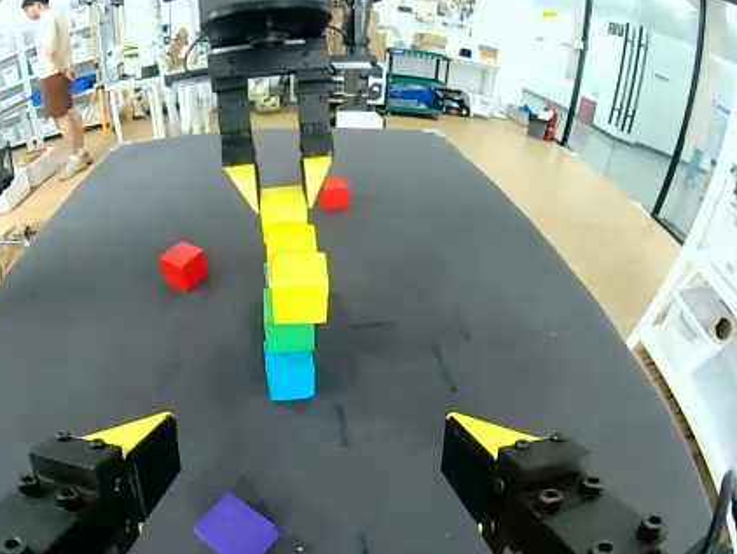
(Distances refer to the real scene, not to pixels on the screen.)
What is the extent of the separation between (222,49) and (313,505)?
274mm

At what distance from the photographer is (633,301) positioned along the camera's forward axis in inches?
64.84

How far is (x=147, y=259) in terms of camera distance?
33.3 centimetres

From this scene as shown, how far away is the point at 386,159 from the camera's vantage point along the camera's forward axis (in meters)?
0.58

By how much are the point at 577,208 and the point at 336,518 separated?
284.7cm

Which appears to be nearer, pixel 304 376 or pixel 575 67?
pixel 304 376

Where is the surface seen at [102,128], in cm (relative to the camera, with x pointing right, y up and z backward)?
(-295.8, 175.5, -315.0)

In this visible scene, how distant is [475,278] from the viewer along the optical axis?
360 millimetres

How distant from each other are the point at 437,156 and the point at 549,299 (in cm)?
37.2

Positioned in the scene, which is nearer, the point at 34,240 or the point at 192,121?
the point at 34,240

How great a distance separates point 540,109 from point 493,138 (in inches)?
58.23

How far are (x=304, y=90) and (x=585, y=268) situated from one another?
80.95 inches

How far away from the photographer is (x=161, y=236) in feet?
1.21

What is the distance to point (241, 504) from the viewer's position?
0.15 metres

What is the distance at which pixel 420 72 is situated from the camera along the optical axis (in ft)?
12.57

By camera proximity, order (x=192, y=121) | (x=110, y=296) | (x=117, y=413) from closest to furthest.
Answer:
(x=117, y=413) → (x=110, y=296) → (x=192, y=121)

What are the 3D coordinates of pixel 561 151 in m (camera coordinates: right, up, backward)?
(2.229, 1.429, -3.634)

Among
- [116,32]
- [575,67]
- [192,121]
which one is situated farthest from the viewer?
[575,67]

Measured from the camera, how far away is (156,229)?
377 mm

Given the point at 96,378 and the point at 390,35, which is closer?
the point at 96,378

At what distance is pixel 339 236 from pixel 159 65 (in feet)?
6.75

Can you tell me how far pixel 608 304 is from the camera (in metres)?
1.60

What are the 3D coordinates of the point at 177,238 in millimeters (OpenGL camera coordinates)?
(-208, 44, -366)
